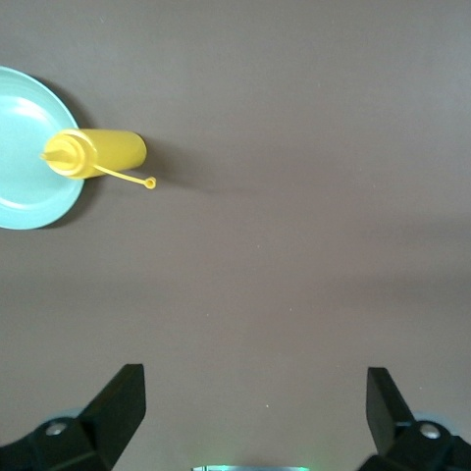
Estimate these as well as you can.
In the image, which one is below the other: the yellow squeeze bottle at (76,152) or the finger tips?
The finger tips
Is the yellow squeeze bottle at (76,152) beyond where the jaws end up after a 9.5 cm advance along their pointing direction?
Yes
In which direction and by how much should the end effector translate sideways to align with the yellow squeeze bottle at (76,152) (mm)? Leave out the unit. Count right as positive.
-178
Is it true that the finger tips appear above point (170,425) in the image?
Yes
